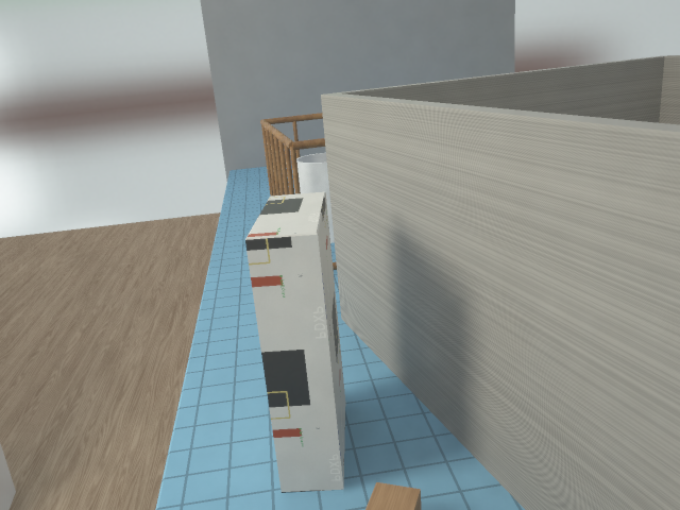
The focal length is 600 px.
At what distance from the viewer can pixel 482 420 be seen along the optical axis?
36.8 centimetres

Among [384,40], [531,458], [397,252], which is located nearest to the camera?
[531,458]

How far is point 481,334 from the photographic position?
1.145ft

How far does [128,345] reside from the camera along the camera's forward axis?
260.4 cm

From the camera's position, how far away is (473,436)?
38.4 cm

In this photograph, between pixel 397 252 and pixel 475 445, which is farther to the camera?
pixel 397 252

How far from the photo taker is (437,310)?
0.40 metres

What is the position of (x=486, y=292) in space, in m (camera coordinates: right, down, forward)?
(0.082, 0.021, 0.336)

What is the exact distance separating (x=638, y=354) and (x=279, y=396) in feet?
0.64

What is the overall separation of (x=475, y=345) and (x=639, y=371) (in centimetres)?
12.6

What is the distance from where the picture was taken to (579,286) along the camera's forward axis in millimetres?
262

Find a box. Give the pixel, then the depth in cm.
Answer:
(300, 339), 33.6 cm

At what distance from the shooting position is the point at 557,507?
0.31m

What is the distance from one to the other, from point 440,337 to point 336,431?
0.10 meters

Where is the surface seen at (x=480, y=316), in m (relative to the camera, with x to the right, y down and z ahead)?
(0.081, 0.035, 0.346)

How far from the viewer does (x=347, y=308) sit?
22.75 inches

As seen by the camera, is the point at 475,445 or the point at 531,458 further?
the point at 475,445

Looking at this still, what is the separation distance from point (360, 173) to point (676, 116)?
1.280ft
